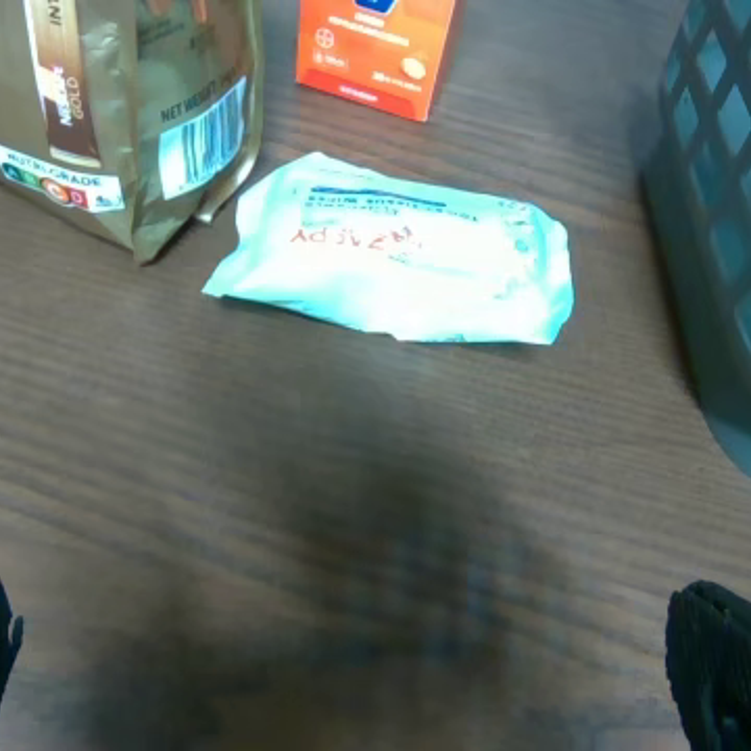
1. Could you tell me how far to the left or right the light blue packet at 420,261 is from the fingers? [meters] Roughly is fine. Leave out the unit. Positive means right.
+0.03
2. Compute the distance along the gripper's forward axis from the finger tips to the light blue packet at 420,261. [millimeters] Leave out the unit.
157
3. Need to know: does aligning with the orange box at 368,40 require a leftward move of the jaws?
nope
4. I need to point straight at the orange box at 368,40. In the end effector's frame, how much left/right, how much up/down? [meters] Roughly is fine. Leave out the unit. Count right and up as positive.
(+0.01, +0.07)
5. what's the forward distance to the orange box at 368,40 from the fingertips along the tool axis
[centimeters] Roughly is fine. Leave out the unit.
27
